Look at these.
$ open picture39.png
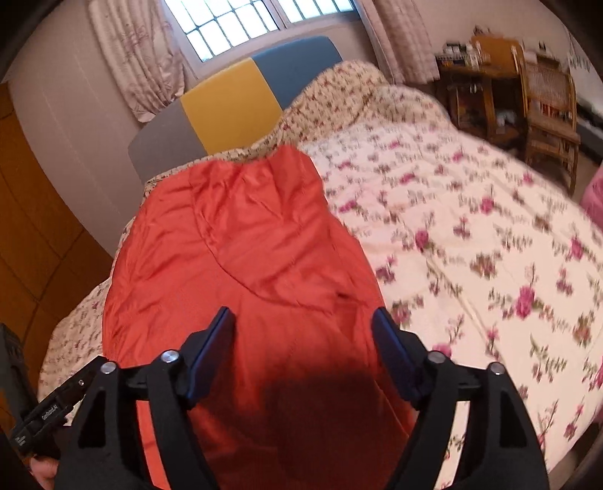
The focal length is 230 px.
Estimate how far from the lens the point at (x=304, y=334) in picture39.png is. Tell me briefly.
Looks like 0.099 m.
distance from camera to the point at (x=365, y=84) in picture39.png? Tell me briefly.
Estimated at 0.754 m.
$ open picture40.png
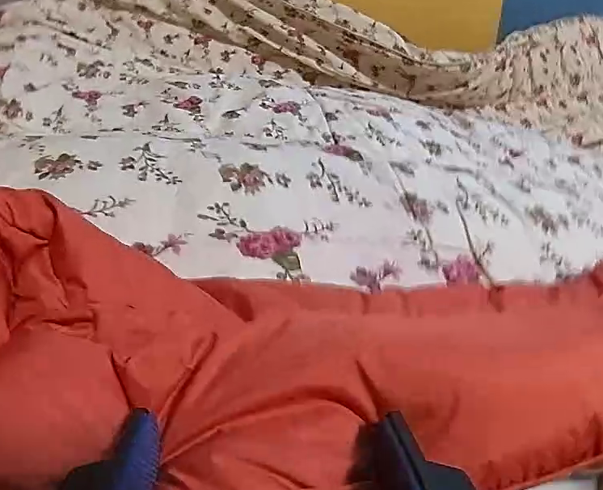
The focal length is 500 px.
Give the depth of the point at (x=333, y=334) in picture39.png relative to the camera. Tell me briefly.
0.097 m or so.
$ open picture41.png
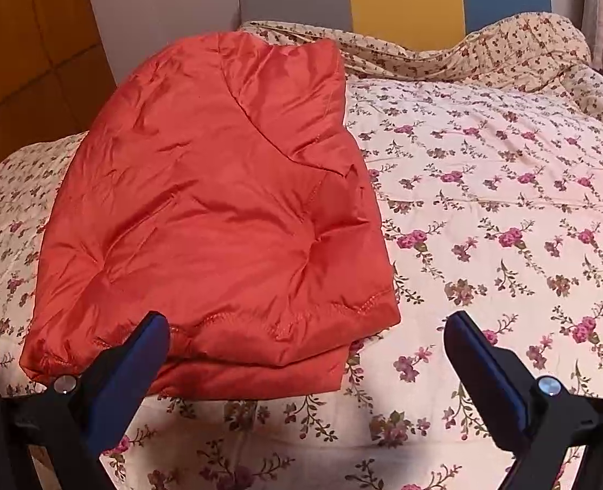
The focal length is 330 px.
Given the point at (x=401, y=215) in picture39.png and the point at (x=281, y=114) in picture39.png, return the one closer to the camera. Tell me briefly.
The closer one is the point at (x=401, y=215) in picture39.png.
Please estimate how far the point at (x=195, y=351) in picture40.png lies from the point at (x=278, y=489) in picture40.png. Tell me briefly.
Looks like 0.045 m.
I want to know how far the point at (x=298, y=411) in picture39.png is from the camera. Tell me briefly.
0.083 m.
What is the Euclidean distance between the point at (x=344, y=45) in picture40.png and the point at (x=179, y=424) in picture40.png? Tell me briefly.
The distance is about 0.765 m.
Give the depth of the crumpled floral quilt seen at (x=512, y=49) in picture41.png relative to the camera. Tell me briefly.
Roughly 0.794 m.
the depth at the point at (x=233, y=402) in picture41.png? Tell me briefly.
I'd estimate 0.205 m.
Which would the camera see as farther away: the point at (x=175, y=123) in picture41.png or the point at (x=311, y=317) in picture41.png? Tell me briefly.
The point at (x=175, y=123) in picture41.png lies farther out.
